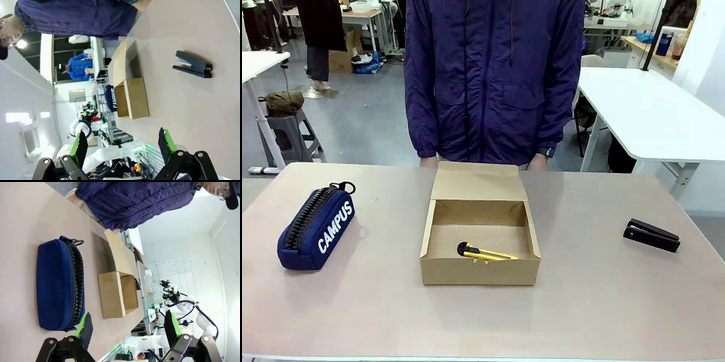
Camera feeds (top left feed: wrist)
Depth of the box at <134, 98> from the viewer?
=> 0.60 meters
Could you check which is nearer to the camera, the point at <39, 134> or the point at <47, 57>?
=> the point at <39, 134>
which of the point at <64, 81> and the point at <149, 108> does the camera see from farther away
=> the point at <64, 81>
